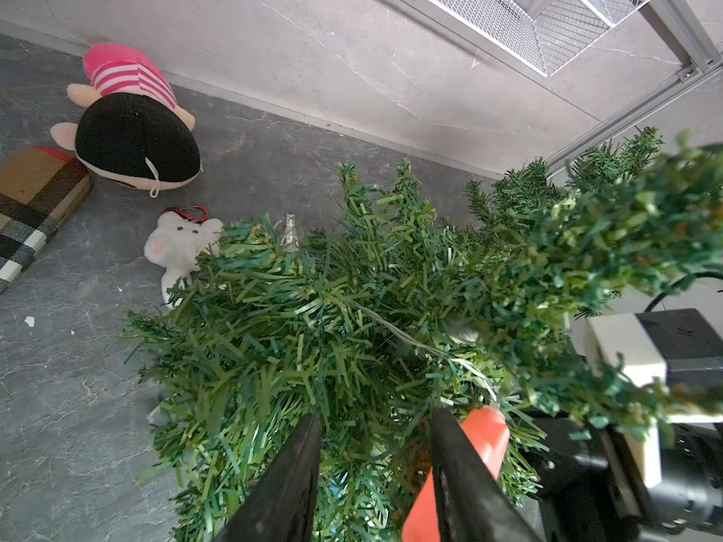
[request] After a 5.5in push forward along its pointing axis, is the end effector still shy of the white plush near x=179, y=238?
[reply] yes
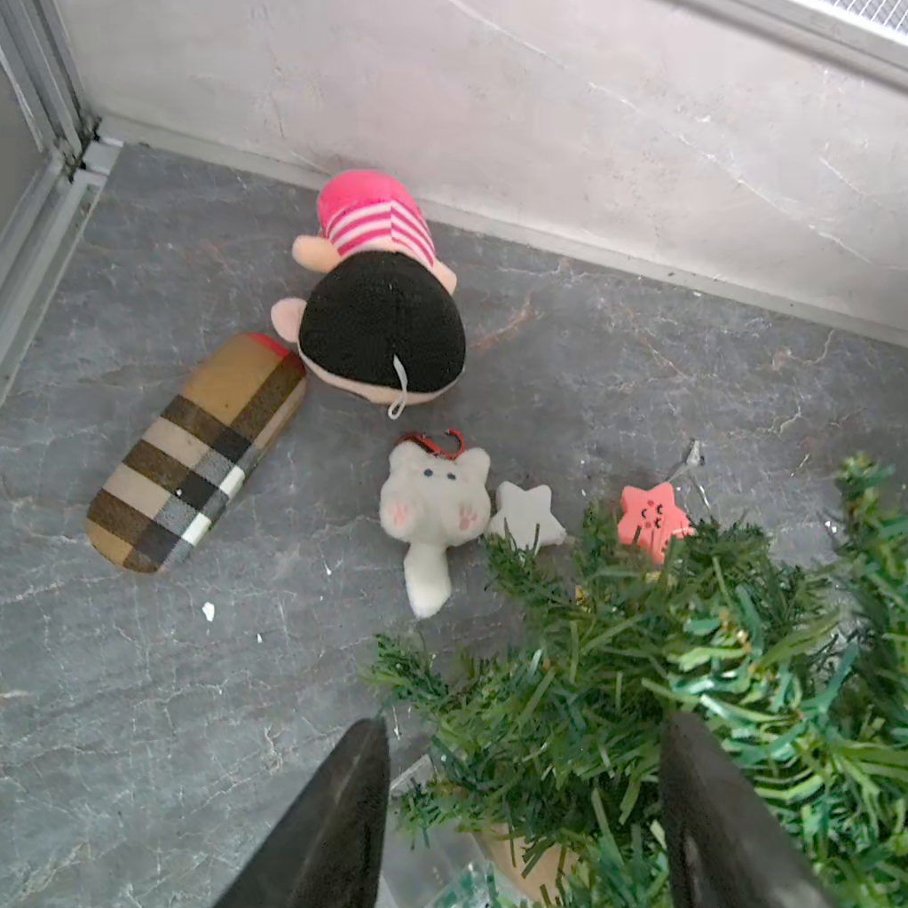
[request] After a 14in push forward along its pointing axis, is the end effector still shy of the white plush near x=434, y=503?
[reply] no
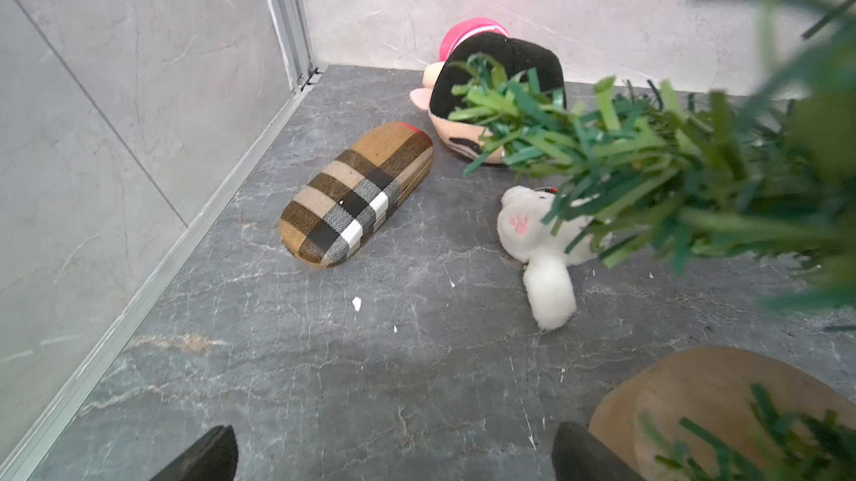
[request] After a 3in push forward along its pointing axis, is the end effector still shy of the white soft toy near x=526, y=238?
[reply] yes
